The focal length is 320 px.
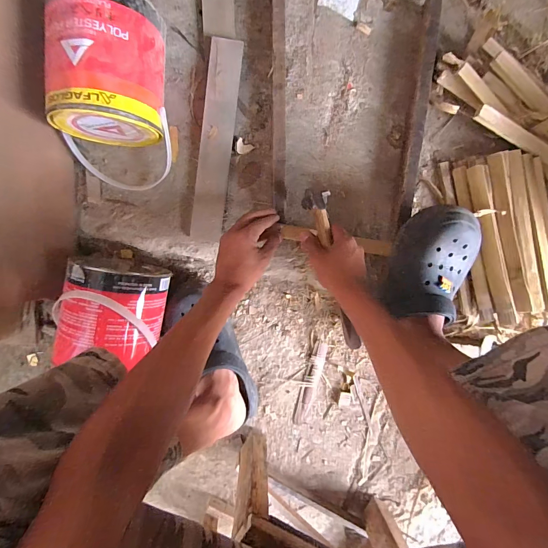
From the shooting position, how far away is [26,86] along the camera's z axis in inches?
16.91

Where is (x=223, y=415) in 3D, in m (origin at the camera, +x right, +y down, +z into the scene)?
(-0.079, 0.215, 0.487)

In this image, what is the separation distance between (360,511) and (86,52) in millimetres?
939

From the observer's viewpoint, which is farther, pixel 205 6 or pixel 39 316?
pixel 39 316

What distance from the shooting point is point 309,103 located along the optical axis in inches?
21.48

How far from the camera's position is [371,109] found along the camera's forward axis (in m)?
0.554

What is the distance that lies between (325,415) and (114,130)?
629mm

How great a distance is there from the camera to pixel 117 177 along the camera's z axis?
0.527 meters

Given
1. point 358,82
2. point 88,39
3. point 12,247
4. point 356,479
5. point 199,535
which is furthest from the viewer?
point 356,479

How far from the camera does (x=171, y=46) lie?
20.38 inches

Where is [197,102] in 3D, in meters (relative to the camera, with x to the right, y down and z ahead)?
(-0.133, -0.295, 0.535)

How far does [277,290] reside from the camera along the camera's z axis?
0.606 m

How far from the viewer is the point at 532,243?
550 mm

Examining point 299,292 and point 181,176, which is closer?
point 181,176

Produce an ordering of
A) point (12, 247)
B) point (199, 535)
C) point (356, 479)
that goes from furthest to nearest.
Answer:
point (356, 479) → point (12, 247) → point (199, 535)

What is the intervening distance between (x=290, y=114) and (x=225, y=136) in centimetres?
12.0

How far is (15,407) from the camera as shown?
282 mm

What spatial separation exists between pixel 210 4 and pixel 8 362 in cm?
72.7

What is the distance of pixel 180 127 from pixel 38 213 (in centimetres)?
26.4

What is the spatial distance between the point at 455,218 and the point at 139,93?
1.511ft

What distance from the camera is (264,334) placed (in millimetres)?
618

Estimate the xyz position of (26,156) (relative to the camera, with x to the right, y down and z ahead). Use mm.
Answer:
(-360, -172, 446)

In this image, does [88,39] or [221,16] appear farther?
[221,16]
